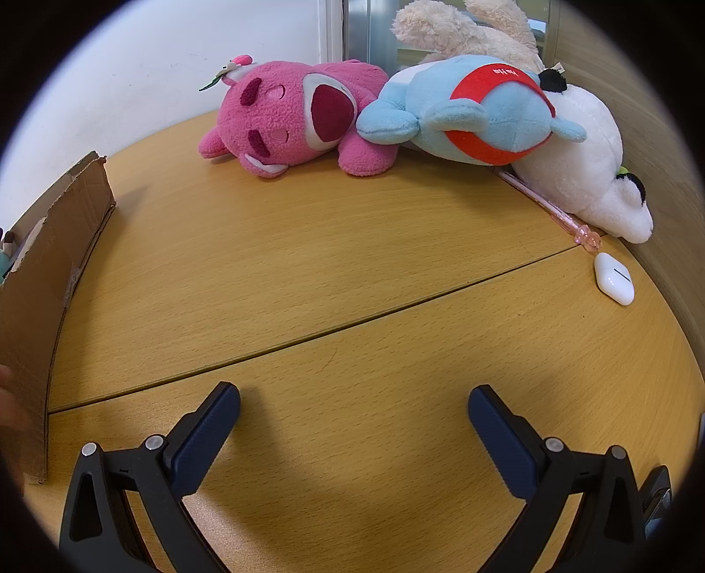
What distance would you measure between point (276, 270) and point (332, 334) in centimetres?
5.6

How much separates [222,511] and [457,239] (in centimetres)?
20.3

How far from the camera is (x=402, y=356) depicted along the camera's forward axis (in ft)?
0.401

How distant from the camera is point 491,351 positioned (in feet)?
0.400

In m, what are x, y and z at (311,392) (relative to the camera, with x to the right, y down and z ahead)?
(-0.018, 0.039, 0.112)

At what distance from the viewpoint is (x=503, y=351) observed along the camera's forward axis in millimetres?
122

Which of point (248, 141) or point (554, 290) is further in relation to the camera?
point (248, 141)

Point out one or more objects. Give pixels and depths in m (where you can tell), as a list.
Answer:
- pink pen (551,207): 0.193 m
- pink plush bear (291,119): 0.181 m
- red band (484,150)
- white earbud case (614,279)
- white plush (591,168)

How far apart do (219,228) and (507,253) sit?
0.213m

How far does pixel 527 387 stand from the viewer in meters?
0.109

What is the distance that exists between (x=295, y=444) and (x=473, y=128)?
0.630 feet

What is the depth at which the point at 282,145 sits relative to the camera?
0.200m

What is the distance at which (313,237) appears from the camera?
174mm

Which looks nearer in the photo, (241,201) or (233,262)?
(233,262)

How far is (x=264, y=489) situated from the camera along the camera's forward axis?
0.086 meters

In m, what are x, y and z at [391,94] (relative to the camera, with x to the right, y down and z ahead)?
(0.034, -0.185, 0.187)

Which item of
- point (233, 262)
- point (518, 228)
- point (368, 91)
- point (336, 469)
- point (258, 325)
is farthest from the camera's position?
point (368, 91)

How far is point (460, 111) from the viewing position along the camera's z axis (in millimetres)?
121
